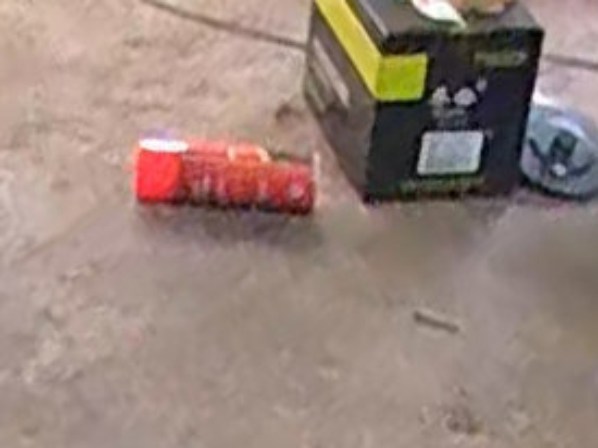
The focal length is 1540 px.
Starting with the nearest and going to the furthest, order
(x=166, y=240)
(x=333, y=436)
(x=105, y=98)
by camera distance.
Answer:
(x=333, y=436), (x=166, y=240), (x=105, y=98)

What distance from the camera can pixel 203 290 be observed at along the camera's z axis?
155.7 centimetres

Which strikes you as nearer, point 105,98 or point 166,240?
point 166,240

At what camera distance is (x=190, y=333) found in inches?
59.42

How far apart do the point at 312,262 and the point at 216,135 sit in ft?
0.67

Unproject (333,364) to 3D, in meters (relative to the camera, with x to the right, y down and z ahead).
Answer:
(0.032, 0.132, 1.462)

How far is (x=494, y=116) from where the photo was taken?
173.3 cm

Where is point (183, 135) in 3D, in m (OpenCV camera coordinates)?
(-0.127, -0.097, 1.694)

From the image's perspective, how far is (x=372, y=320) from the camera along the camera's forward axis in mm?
1512

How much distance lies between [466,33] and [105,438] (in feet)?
2.03

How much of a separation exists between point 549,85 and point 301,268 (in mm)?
523

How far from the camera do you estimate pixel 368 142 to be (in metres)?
1.74

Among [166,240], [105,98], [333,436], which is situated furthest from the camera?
[105,98]

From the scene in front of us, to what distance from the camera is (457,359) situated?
4.824 feet

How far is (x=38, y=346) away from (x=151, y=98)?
1.668 feet

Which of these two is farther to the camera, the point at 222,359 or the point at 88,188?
the point at 88,188

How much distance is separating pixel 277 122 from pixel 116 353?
1.627 feet

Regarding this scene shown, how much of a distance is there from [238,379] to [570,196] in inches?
21.88

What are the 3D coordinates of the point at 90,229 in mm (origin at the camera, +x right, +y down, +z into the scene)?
(-221, 6, 1630)

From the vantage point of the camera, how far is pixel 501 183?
5.852 ft

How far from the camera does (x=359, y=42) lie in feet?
5.79

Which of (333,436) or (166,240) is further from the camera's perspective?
(166,240)

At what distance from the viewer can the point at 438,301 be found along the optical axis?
1.55m
